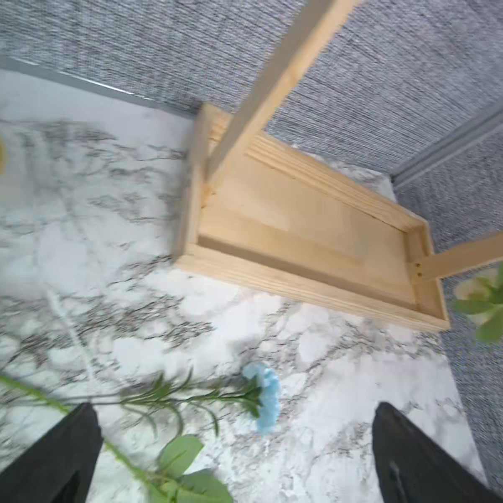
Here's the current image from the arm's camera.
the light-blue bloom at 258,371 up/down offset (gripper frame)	176 mm down.
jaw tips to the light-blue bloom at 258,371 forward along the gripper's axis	178 mm.
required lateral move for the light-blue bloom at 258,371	Right.
